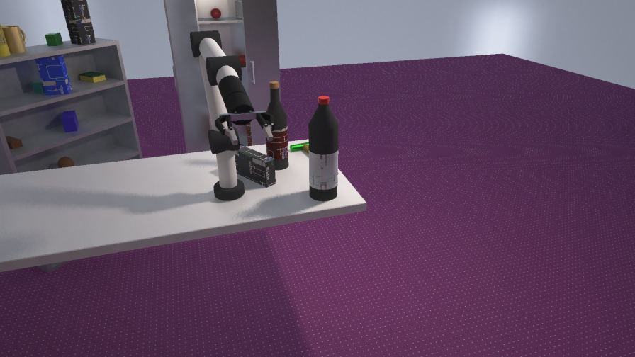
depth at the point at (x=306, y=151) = 5.3 ft.
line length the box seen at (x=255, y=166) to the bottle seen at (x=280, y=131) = 0.5 ft.
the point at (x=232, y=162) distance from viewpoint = 4.2 ft.
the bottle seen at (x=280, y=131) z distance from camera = 4.7 ft.
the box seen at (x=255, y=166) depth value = 4.5 ft.
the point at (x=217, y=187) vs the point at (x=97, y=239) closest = The point at (x=97, y=239).
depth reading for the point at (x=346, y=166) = 9.8 ft.
